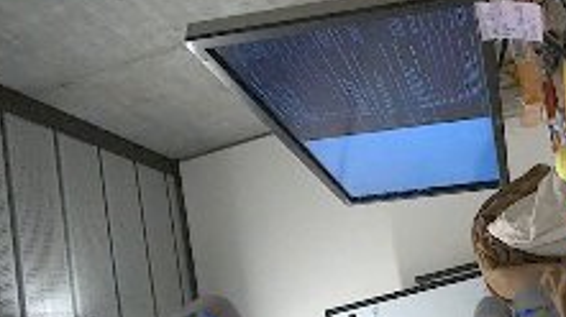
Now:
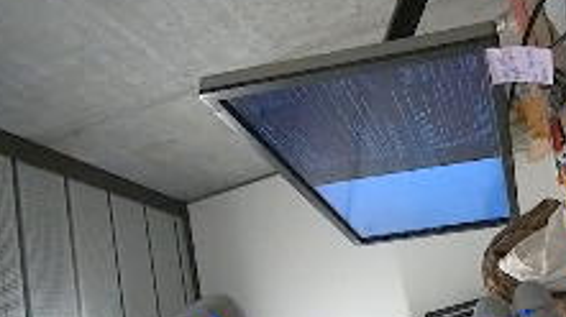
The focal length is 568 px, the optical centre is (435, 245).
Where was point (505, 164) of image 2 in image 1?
[495, 125]
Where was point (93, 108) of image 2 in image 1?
[82, 60]
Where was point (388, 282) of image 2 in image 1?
[378, 243]
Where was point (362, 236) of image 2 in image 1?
[352, 195]
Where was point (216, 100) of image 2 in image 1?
[203, 49]
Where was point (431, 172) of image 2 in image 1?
[422, 131]
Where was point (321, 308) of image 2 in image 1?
[312, 269]
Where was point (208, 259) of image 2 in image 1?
[200, 221]
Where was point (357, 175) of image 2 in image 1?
[348, 131]
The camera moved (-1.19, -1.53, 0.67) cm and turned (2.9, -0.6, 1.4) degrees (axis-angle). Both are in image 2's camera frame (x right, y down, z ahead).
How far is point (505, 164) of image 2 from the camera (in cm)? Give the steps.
Same point in image 1: (495, 125)
Lens distortion: small, but non-square pixels can throw off triangulation
Depth by eye ≈ 94.7 cm
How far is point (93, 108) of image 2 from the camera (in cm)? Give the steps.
Same point in image 1: (82, 60)
Lens distortion: small, but non-square pixels can throw off triangulation
Depth by eye ≈ 183.7 cm
